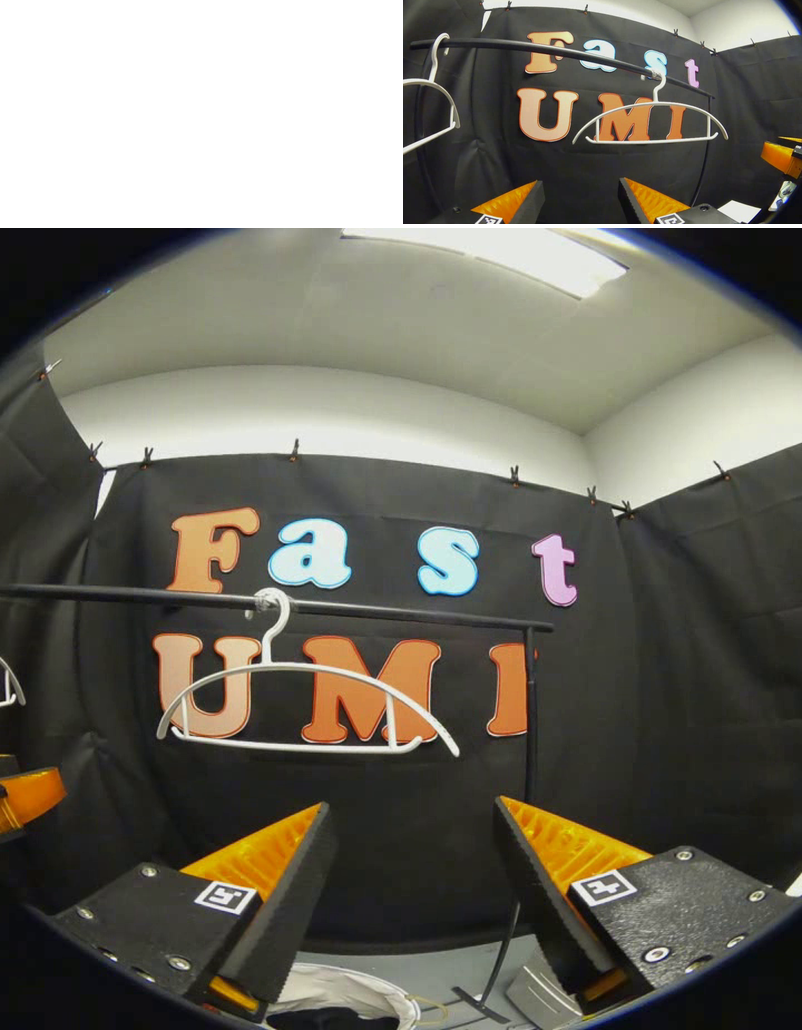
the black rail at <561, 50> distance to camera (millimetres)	254
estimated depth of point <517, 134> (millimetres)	761
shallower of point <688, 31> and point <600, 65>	point <600, 65>
